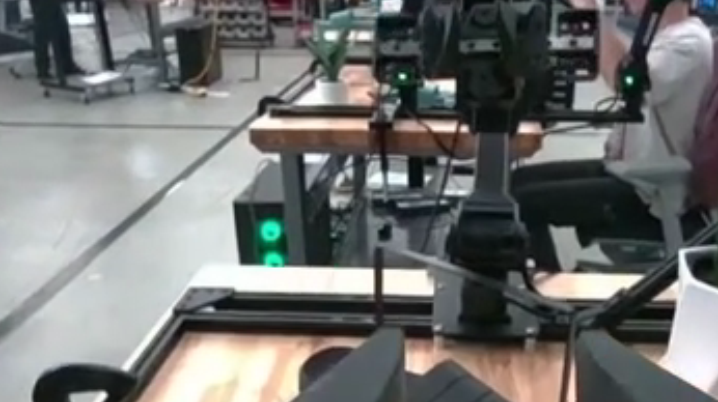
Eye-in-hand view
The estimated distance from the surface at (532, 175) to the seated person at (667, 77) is 0.54 m.
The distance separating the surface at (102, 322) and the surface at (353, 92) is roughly 1.41 m.
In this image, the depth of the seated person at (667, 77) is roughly 1.93 m.
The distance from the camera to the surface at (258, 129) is 1.93 m.
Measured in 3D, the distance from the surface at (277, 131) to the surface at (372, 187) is 1.23 m.
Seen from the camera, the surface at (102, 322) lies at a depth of 2.74 m.
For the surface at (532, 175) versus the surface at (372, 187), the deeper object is the surface at (372, 187).
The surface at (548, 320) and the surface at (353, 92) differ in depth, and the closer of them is the surface at (548, 320).
